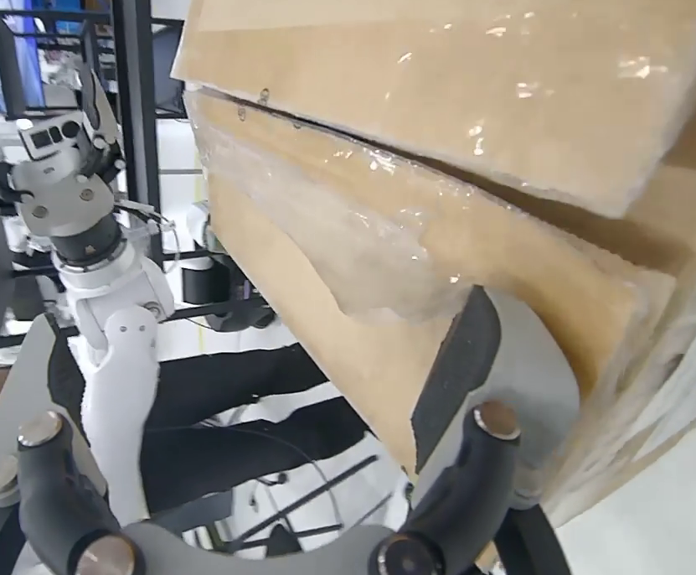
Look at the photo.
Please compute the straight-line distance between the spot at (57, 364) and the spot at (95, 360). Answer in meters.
0.365 meters
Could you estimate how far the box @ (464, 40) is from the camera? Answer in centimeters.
9.3 centimeters
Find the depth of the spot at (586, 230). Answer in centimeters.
9.6 centimeters
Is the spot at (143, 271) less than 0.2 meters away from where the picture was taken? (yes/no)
no
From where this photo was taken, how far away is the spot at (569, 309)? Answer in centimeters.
9.5 centimeters
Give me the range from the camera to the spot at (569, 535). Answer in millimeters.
306 millimeters
